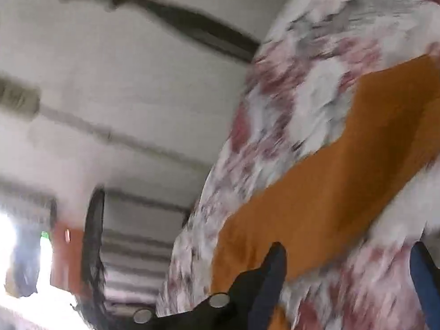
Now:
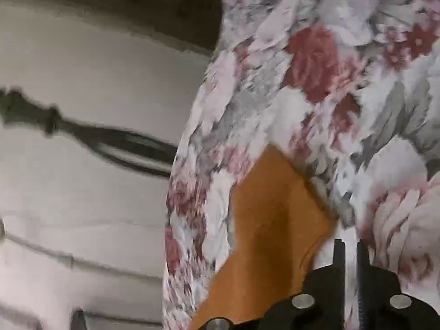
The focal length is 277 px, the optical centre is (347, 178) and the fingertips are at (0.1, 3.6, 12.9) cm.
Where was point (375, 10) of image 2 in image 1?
out of view
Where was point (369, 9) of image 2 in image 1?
out of view
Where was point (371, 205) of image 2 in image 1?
out of view
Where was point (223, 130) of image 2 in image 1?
[337, 23]
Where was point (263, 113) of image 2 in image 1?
[402, 16]
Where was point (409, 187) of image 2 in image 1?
out of view
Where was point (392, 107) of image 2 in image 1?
out of view
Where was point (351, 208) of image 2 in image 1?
out of view
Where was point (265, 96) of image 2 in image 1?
[401, 3]
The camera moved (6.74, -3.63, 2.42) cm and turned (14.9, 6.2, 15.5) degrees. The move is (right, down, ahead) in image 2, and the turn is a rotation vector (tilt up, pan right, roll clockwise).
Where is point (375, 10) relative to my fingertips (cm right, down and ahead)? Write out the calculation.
Match in image 1: out of view, so can't triangulate
Depth ≈ 16.3 cm
Right of the camera ≈ 1.9 cm
Down from the camera ≈ -11.4 cm
Offset = (right, down, depth) − fingertips = (1.9, -11.4, 16.3) − (0.1, 3.6, 12.9) = (1.8, -15.0, 3.4) cm
Would closing now pinch that exact spot? no
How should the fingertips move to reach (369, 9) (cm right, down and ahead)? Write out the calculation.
Match in image 1: out of view, so can't triangulate
Depth ≈ 16.6 cm
Right of the camera ≈ 1.6 cm
Down from the camera ≈ -11.8 cm
Offset = (right, down, depth) − fingertips = (1.6, -11.8, 16.6) − (0.1, 3.6, 12.9) = (1.5, -15.4, 3.7) cm
Would closing now pinch that exact spot? no
